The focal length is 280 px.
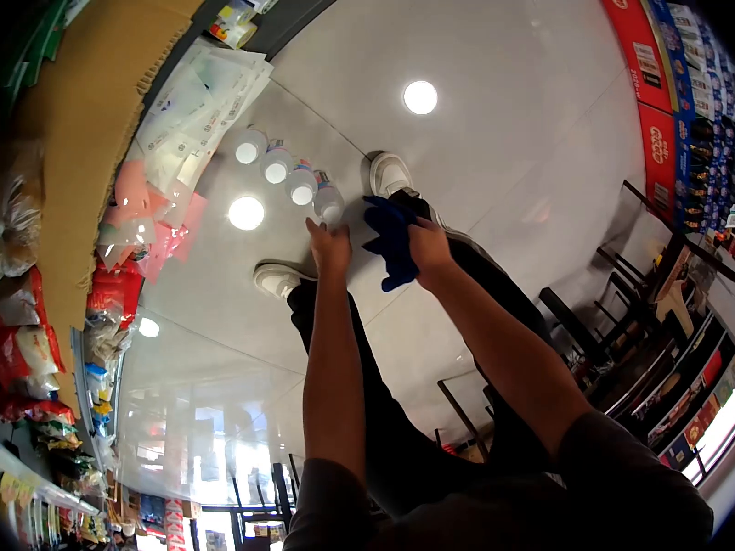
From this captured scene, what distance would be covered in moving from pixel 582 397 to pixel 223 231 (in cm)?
83.3

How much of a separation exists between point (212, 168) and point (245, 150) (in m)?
0.25

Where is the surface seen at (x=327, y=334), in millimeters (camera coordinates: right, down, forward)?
(-59, 85, 400)

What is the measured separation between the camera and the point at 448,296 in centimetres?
37.9

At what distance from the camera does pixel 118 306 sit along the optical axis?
46.1 centimetres

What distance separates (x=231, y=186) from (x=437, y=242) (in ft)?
1.75

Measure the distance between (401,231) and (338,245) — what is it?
0.364 ft

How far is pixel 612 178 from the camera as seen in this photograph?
0.92m

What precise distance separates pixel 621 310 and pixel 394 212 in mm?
2544

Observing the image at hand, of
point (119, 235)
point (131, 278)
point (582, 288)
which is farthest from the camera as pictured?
point (582, 288)

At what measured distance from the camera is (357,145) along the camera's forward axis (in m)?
0.64

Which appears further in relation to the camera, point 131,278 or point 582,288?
point 582,288

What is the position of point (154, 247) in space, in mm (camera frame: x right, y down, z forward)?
(-456, -65, 478)

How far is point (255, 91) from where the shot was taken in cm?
38.9

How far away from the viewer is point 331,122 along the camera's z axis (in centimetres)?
59.1

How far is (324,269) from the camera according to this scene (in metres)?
0.47

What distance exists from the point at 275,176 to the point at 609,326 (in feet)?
10.01

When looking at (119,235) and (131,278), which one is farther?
(131,278)

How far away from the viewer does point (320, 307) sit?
17.05 inches

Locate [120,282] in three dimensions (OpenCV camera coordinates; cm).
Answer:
(-53.5, 0.9, 43.5)

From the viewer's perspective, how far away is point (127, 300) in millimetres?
450

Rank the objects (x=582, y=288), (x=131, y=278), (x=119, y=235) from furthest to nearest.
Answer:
(x=582, y=288) → (x=131, y=278) → (x=119, y=235)
